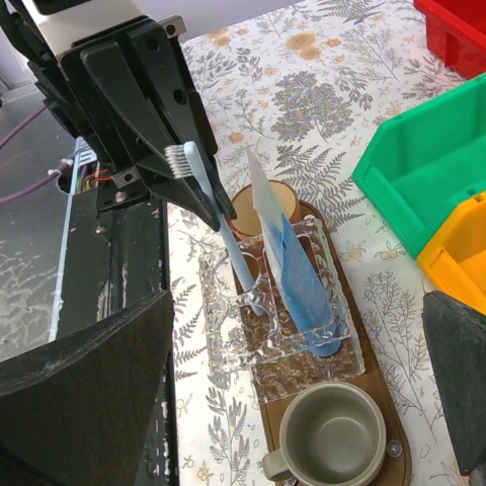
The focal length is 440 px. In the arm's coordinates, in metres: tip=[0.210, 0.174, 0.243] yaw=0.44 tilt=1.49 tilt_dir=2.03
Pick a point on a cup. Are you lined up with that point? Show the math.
Cup: at (329, 455)
Going straight down, the gripper lands at: (361, 433)
Gap right in the picture ≈ -0.024 m
Gap up in the picture ≈ -0.013 m
Picture right, in the arm's axes = (cos(yaw), sin(yaw)) = (cos(0.44), sin(0.44)) = (0.905, 0.426)
Picture up, in the arm's axes = (-sin(yaw), cos(yaw)) = (-0.426, 0.905)
Move = gap right · picture right + gap up · picture up = -0.024 · (0.905, 0.426) + (-0.013) · (-0.426, 0.905) = (-0.016, -0.022) m
New position = tip + move = (0.210, 0.174) + (-0.016, -0.022) = (0.194, 0.152) m
Distance to move = √((-0.016)² + (-0.022)²) = 0.027 m
Lined up (within 0.02 m)? 0.027 ≥ 0.02, so no
